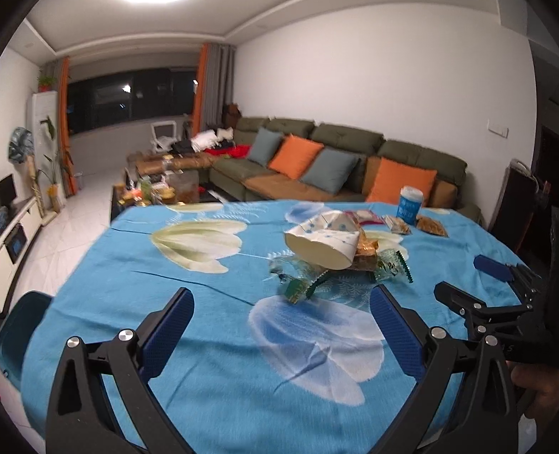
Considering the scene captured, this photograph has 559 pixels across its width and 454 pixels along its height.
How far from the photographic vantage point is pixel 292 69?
2.394 meters

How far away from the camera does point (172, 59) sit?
3172mm

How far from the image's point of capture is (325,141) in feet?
6.619

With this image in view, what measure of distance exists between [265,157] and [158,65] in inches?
141.37

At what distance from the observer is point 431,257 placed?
35.2 centimetres

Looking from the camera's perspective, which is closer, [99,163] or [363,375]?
[363,375]

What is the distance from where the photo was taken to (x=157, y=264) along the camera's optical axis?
0.917 feet

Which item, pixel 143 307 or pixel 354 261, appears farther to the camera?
pixel 354 261

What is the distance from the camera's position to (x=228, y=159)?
244.6 centimetres

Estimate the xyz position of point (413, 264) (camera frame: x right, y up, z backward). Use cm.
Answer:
(23.8, -6.7, -33.2)

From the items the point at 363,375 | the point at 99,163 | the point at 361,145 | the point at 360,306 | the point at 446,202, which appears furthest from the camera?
the point at 99,163

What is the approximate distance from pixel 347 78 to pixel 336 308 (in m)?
2.393

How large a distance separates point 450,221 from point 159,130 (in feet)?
14.625

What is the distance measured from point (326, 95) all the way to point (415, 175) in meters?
1.491

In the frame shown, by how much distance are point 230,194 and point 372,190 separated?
5.047 feet

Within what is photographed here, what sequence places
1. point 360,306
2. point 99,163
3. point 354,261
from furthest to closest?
point 99,163
point 354,261
point 360,306

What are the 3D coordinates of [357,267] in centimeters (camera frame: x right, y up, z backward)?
(11.0, -5.7, -29.5)

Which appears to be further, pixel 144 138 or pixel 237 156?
pixel 144 138

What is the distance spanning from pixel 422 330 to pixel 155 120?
16.741ft

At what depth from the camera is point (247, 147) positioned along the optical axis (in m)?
2.756

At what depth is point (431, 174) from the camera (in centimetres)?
117.0

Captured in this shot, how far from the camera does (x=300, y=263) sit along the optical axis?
0.322 metres

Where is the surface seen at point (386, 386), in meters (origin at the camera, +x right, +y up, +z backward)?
(0.104, -0.155, -0.150)
